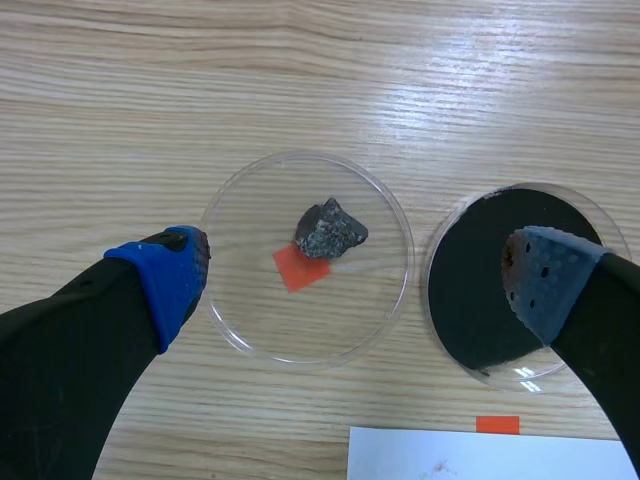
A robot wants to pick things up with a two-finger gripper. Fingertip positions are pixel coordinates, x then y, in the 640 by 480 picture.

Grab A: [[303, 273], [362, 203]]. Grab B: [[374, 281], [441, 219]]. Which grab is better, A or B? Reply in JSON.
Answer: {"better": "A", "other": "misses"}

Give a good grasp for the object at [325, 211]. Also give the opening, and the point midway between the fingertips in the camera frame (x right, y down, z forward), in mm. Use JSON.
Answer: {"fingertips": [[291, 191], [361, 273]], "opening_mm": 48, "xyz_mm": [1, -6, 176]}

